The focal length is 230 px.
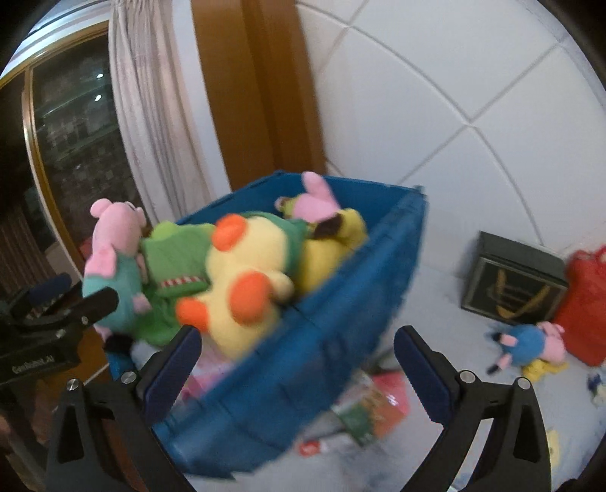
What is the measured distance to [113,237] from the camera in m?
0.22

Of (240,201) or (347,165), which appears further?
(347,165)

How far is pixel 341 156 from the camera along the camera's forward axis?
681 millimetres

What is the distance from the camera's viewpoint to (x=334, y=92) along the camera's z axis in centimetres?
55.8

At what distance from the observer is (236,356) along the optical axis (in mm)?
197

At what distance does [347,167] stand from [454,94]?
1.333 ft

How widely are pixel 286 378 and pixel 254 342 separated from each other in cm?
4.2

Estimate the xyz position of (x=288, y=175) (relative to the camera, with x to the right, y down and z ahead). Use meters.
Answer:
(-0.028, -0.233, 0.628)

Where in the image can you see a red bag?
(583,303)

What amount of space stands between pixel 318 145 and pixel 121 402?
71.4 cm

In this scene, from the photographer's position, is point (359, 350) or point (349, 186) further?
point (349, 186)

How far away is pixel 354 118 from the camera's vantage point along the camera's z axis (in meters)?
0.57

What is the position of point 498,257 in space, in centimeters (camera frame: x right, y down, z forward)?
(43.5, -0.2, 37.0)

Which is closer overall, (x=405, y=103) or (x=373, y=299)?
(x=373, y=299)

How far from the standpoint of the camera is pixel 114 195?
1.16 metres

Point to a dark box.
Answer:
(511, 284)

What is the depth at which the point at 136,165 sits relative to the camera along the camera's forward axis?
975 millimetres

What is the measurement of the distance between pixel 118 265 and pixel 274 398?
0.23 metres

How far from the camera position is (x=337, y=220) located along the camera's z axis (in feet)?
1.08
